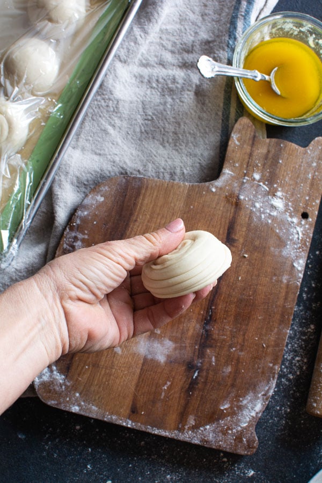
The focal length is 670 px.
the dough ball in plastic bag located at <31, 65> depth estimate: 622 mm.
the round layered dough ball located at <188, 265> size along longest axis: 74 mm.
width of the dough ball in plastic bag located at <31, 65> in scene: 52 mm.
